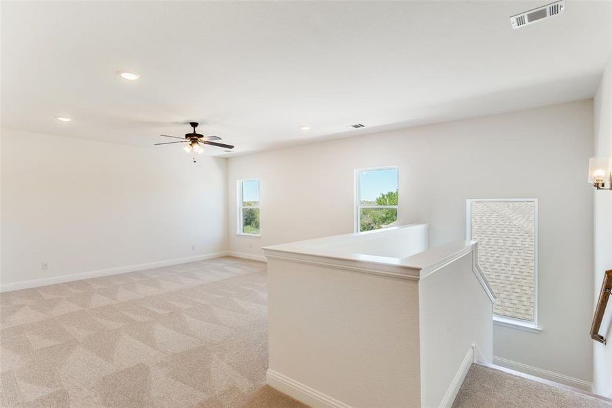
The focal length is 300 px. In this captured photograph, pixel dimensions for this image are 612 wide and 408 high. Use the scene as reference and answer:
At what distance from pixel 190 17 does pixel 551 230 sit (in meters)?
4.66

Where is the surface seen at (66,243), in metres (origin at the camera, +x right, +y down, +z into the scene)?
(-4.48, 0.73, 5.62)

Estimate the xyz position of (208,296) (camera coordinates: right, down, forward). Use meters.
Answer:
(-1.53, 1.45, 4.71)

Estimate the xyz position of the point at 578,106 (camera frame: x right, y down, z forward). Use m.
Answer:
(3.38, -1.21, 3.73)

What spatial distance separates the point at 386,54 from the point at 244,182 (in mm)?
6133

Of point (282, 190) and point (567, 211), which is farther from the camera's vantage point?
point (282, 190)

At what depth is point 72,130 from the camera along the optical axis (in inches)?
202

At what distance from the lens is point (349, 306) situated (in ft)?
6.28

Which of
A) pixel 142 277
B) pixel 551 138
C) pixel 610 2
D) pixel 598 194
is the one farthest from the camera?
pixel 142 277

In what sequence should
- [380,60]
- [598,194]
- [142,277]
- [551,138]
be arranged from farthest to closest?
[142,277]
[551,138]
[598,194]
[380,60]

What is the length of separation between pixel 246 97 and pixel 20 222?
473cm

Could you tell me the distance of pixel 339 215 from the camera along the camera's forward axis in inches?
235

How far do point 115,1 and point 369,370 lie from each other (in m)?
2.76

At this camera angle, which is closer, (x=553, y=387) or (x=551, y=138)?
(x=553, y=387)

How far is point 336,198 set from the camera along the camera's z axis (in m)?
6.02

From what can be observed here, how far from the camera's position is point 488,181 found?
14.3ft

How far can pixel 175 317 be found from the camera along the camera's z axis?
3854 millimetres

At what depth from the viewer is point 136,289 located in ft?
16.8

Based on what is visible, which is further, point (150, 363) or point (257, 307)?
point (257, 307)

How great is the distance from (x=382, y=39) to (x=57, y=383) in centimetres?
378

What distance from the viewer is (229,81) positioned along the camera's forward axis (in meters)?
3.09

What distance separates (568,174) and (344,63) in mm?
3275

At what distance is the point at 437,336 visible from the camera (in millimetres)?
1873
